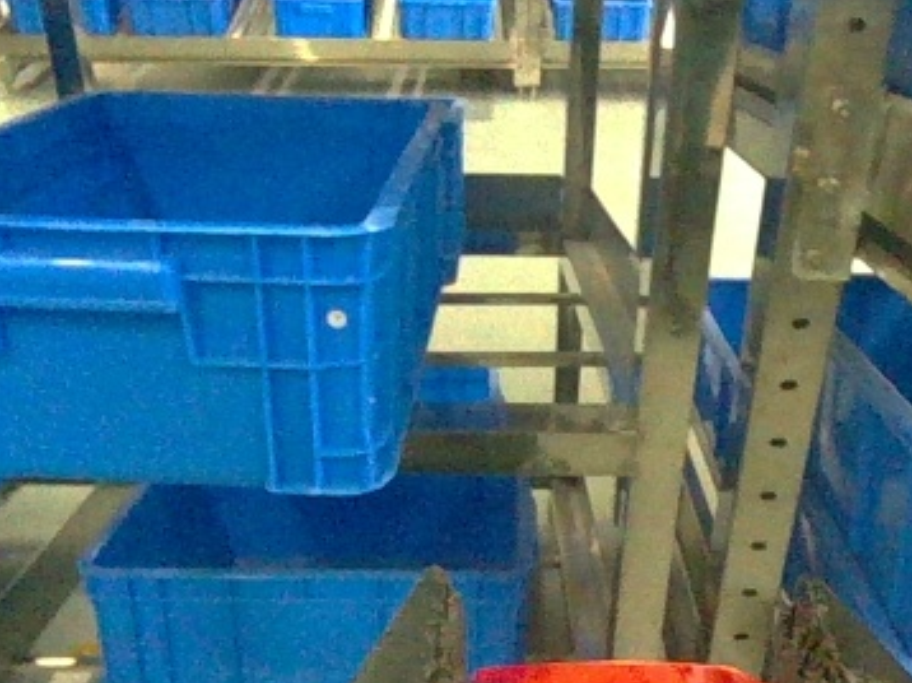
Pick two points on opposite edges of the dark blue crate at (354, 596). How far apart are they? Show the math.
Actual size ≈ 40.9 cm
Endpoints: (94, 609), (527, 588)
Size in the image = √((527 − 94)² + (609 − 588)²) = 434 px
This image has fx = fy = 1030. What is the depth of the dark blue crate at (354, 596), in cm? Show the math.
Depth = focal length × actual size / size in the image = 1030 × 40.9 / 434 = 97.1 cm
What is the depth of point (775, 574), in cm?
82.4
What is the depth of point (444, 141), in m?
0.839
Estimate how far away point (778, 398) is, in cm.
74.0
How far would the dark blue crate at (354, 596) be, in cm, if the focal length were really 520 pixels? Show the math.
Depth = focal length × actual size / size in the image = 520 × 40.9 / 434 = 49.0 cm
